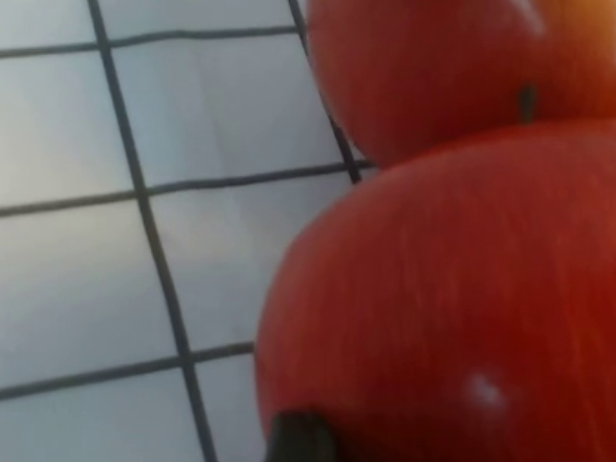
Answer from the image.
Q1. Quick sanity check: the spot at (x=105, y=356) more than 300 millimeters out from the camera?
A1. no

Q2. Between the spot at (x=273, y=86) and the spot at (x=282, y=162), what's the distance?
A2. 23 millimeters

Q3. Which is nearer in depth, the spot at (x=160, y=431) or the spot at (x=333, y=131)?
A3. the spot at (x=160, y=431)

Q4. Figure out whether the spot at (x=282, y=162) or the spot at (x=206, y=453) is nearer the camera.
A4. the spot at (x=206, y=453)

Q5. Where along the depth axis is the spot at (x=261, y=34), counting from the camera?
A5. 230 millimeters

Q6. Let me know the depth of the spot at (x=273, y=86).
A6. 221 millimeters

Q7. Find the real distance, not the image one, between the spot at (x=261, y=34) and the spot at (x=206, y=453).
A7. 111 millimeters

Q8. what's the real distance the spot at (x=333, y=131) to the spot at (x=160, y=431)
A8. 85 millimeters

